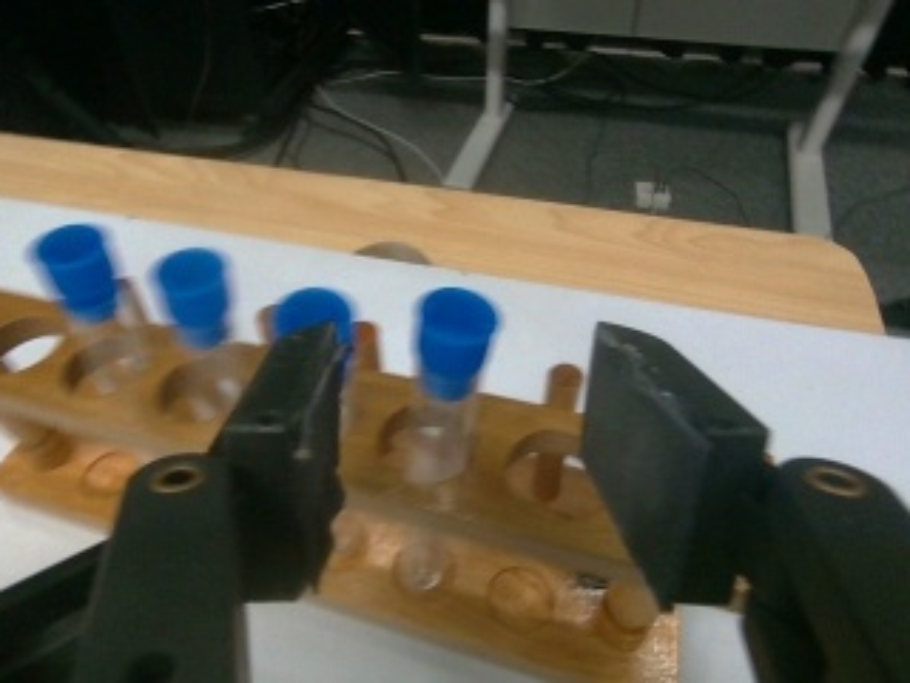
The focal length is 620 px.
The wooden tube rack at <516, 607> is where the test tube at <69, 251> has to end up. Which way does it move, left or right? Format: JSON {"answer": "right"}
Direction check: does moving the test tube to the flared blue plastic cap at <459, 320> mean going left or right in the image? Format: JSON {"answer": "right"}
To be placed on the flared blue plastic cap at <459, 320>, does the wooden tube rack at <516, 607> have to go down or up in the frame? Format: JSON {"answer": "up"}
